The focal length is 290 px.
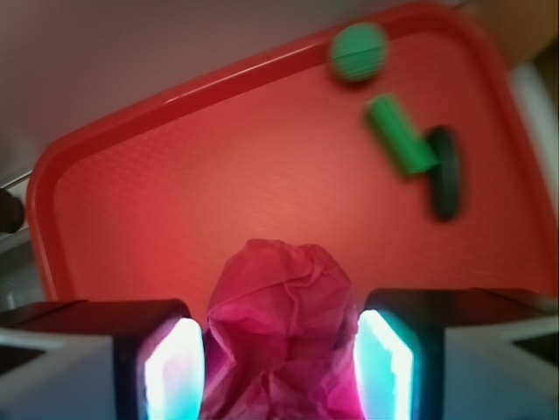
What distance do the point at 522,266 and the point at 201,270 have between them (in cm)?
26.2

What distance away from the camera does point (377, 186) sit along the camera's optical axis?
228 mm

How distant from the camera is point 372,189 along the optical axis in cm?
22.8

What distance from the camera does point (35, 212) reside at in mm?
247

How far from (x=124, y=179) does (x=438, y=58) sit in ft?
0.934

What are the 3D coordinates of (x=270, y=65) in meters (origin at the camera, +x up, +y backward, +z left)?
(0.120, -0.229, -0.004)

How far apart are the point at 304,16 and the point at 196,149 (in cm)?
13.2

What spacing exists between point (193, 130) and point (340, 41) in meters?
0.134

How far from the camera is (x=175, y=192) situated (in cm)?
24.4

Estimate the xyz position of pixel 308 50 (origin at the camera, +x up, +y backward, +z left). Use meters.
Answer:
(0.131, -0.225, -0.034)

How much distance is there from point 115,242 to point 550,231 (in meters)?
0.363

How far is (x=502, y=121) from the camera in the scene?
0.216 metres

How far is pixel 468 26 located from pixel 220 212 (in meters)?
0.255

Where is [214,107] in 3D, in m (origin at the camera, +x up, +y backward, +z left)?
(0.090, -0.242, 0.043)

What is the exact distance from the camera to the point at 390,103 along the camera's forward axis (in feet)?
0.680

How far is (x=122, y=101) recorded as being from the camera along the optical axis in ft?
0.777

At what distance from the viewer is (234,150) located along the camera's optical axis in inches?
9.43

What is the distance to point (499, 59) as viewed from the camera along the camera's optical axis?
21.0 centimetres
